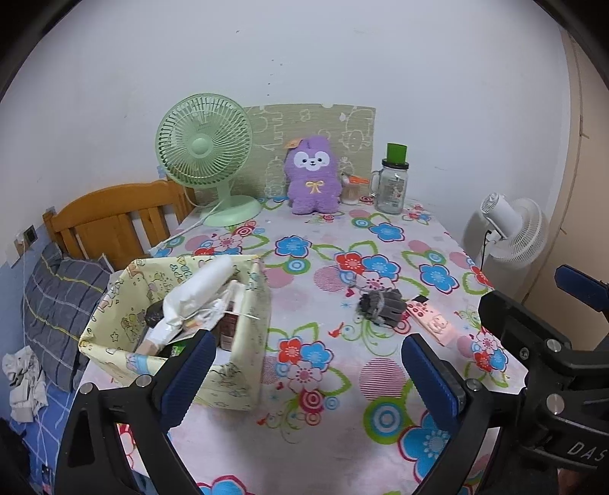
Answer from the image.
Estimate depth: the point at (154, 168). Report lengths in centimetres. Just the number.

59.6

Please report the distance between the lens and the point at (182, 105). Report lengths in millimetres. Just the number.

334

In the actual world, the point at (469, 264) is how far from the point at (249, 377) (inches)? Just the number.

18.2

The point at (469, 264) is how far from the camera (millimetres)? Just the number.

407

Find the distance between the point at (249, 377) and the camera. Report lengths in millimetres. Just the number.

184

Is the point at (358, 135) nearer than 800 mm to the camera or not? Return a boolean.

true

